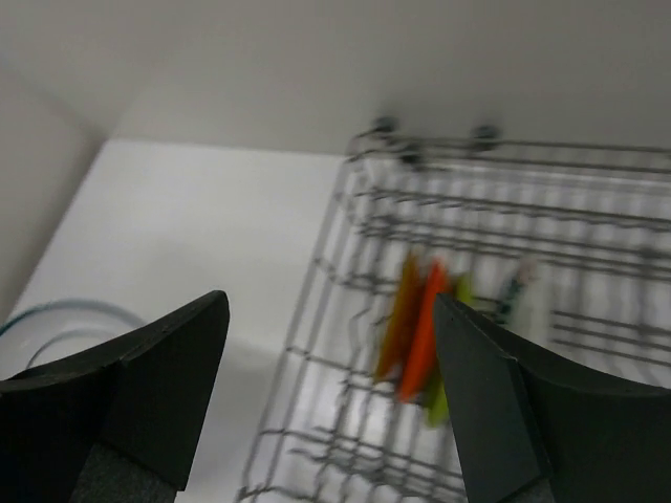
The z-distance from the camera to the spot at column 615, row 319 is 0.426m.
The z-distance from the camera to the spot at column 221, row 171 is 0.664m.
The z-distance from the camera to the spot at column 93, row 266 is 0.659m.
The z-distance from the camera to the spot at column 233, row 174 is 0.655m.
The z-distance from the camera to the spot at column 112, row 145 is 0.766m.
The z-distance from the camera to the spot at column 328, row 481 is 0.442m.
